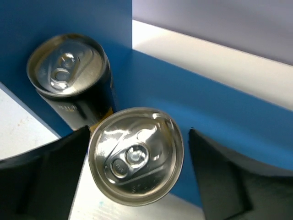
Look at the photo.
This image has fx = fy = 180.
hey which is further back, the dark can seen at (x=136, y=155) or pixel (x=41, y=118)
Pixel (x=41, y=118) is further.

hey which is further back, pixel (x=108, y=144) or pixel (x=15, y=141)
Pixel (x=15, y=141) is further.

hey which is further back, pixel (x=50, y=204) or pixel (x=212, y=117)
Pixel (x=212, y=117) is further.

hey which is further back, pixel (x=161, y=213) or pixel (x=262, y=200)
Pixel (x=161, y=213) is further.

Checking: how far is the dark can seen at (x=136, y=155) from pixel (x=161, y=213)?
The distance is about 138 mm.

